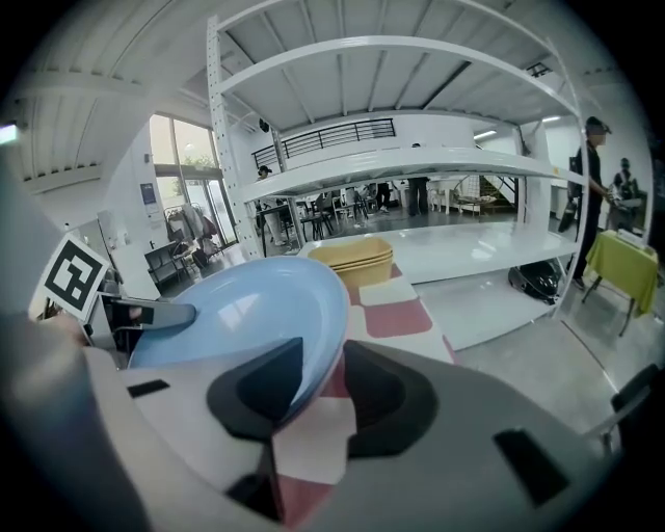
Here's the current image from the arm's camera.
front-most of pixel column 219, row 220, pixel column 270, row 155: pixel column 219, row 220
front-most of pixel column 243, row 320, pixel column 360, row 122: pixel column 243, row 320
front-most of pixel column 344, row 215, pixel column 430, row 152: pixel column 430, row 152
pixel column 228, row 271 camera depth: 0.21m
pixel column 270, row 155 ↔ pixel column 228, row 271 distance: 6.77m
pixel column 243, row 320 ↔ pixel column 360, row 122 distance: 6.90m
